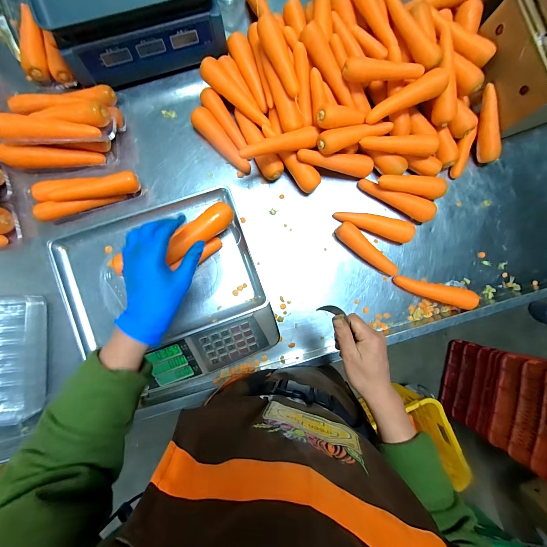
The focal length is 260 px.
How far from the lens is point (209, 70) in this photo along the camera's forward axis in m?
0.55

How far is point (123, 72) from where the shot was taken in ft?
1.84

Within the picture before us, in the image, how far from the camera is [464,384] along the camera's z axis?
4.230 ft

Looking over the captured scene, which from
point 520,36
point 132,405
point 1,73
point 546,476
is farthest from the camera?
point 546,476

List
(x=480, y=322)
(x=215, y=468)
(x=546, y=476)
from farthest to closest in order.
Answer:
(x=480, y=322) > (x=546, y=476) > (x=215, y=468)

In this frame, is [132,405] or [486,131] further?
[486,131]

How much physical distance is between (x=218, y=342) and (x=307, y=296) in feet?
0.75

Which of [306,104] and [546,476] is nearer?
[306,104]

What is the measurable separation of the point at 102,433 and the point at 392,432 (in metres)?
0.36

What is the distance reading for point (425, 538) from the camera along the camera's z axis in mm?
209

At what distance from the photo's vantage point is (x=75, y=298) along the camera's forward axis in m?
0.46

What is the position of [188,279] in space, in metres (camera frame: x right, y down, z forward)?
(-0.115, 0.008, 0.350)

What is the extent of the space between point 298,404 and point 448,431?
1.19 metres

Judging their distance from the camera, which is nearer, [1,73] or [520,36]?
[520,36]

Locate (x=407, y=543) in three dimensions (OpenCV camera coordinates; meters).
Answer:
(0.104, 0.209, 0.199)

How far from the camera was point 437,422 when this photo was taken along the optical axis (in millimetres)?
1187

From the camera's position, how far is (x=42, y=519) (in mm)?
201

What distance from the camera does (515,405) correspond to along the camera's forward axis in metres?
1.06

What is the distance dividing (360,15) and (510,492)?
2.03 m

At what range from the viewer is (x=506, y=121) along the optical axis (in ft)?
1.95

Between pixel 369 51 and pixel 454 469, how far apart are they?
1590 mm

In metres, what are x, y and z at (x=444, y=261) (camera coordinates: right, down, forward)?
(0.424, -0.030, 0.640)

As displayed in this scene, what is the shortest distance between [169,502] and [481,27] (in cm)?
98.8
